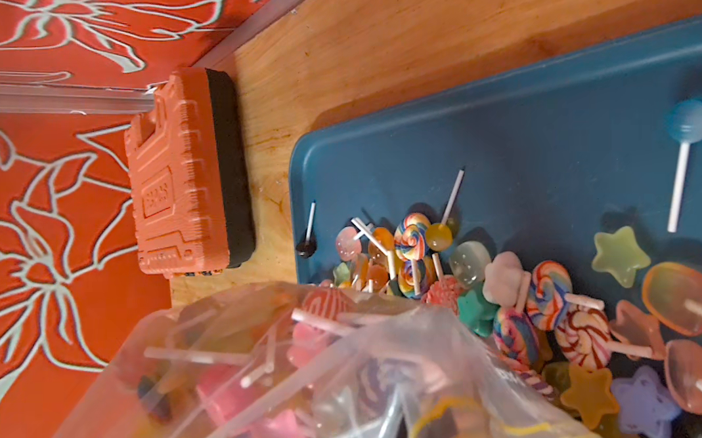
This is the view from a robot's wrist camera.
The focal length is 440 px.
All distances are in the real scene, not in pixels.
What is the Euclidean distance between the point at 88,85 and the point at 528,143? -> 74.1 centimetres
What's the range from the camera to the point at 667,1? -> 13.9 centimetres
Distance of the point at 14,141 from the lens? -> 73.0 centimetres
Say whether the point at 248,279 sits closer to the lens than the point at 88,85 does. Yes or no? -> Yes
